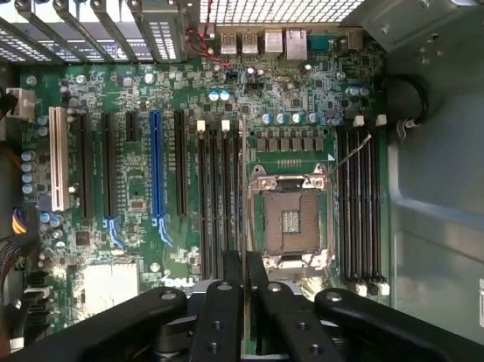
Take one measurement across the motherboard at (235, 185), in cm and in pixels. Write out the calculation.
Actual span ≈ 31.9 cm
Endpoints: (24, 200), (385, 175)
Apparent span = √((385 - 24)² + (200 - 175)²) = 362 px
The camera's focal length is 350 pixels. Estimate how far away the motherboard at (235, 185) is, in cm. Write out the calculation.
Depth = focal length · actual span / apparent span = 350 · 31.9 / 362 = 30.8 cm
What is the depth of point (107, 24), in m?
0.209
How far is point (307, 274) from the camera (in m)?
0.305
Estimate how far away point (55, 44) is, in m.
0.242
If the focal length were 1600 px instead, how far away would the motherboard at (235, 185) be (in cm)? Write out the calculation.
Depth = focal length · actual span / apparent span = 1600 · 31.9 / 362 = 141.0 cm
